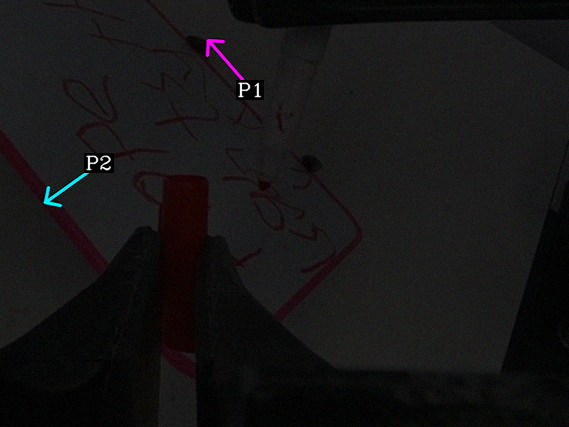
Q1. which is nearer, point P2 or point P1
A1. Point P2.

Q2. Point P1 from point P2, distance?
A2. Roughly 35.2 cm.

